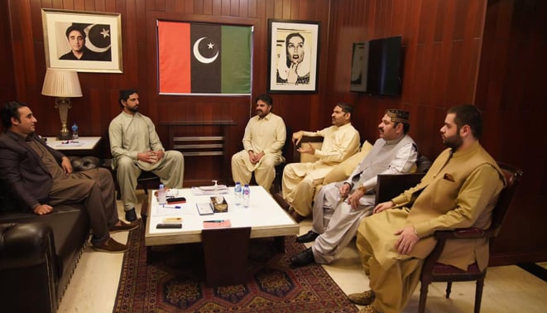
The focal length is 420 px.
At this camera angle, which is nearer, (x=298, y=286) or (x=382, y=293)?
(x=382, y=293)

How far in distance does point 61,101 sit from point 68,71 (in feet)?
1.11

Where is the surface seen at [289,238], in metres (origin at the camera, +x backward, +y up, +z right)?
(-3.66, -0.72, 0.14)

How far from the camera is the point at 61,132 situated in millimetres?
4369

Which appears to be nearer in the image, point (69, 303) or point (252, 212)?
point (69, 303)

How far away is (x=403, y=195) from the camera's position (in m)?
2.76

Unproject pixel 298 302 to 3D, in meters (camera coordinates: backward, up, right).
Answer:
(-2.64, -0.93, 0.16)

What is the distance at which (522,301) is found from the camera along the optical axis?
275cm

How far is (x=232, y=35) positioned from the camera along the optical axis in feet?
16.4

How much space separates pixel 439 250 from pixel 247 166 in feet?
8.99

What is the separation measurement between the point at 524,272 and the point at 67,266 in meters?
3.19

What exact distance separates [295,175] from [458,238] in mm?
2164

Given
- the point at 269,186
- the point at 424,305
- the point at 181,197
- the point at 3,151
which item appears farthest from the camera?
the point at 269,186

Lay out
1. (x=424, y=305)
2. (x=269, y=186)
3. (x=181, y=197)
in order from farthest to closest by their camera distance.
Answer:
(x=269, y=186) > (x=181, y=197) > (x=424, y=305)

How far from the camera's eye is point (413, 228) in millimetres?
2283

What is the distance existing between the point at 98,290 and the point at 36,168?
1.01 meters

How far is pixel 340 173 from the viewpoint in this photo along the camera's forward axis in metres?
3.78

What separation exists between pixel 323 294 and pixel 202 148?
281cm

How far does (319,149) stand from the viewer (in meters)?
4.55

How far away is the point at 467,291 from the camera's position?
285 centimetres

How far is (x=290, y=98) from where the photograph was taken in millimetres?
5332

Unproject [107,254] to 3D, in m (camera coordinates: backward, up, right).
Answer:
(-3.27, -0.77, -1.31)

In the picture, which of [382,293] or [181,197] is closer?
[382,293]
